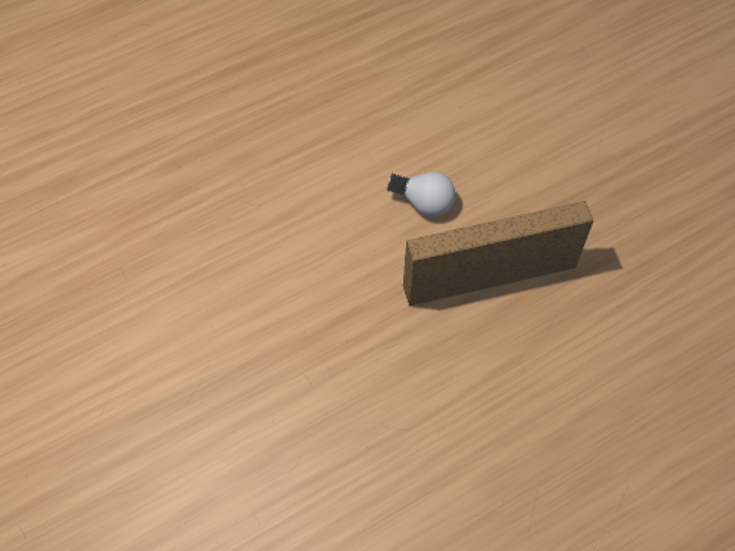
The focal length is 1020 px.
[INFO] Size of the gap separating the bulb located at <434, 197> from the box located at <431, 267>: 4 centimeters
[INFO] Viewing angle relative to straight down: 29°
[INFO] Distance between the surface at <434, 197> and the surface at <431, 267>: 6 centimeters
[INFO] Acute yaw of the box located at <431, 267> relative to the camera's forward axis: 75°
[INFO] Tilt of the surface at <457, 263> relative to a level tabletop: 90°
